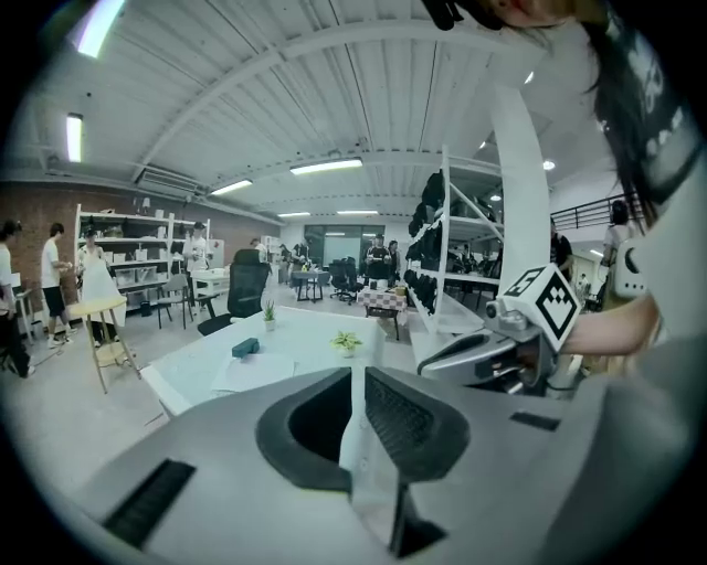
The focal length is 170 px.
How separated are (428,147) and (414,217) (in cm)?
131.1

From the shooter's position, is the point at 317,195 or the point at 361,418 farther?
the point at 317,195

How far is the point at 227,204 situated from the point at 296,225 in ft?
7.048

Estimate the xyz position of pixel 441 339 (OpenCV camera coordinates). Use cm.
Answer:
(106.8, 69.8, 188.3)

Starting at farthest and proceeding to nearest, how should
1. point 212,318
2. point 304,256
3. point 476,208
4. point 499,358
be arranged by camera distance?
point 304,256, point 212,318, point 476,208, point 499,358

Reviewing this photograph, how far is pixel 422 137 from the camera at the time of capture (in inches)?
74.63

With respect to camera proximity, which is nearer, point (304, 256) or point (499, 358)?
point (499, 358)

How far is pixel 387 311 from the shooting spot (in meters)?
2.460

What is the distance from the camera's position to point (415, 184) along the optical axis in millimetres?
3437

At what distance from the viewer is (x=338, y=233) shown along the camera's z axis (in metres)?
4.583

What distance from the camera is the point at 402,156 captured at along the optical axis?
2.350 meters

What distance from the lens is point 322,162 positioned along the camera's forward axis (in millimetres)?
2215

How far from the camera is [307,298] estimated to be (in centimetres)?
424.5

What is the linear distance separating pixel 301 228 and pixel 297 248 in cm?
85.5

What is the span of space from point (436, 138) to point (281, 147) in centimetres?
249.2

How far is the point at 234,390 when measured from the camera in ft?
1.024

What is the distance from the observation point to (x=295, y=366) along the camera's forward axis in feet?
1.474

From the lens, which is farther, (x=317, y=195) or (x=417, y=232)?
(x=317, y=195)

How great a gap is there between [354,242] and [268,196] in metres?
2.884

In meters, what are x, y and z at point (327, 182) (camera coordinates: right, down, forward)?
(-0.670, -2.434, 3.621)

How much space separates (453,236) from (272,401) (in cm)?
203.8

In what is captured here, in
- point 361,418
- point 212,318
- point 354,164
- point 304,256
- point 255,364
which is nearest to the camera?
point 361,418

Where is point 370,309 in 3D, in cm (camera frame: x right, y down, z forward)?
(23.1, 39.8, 250.2)
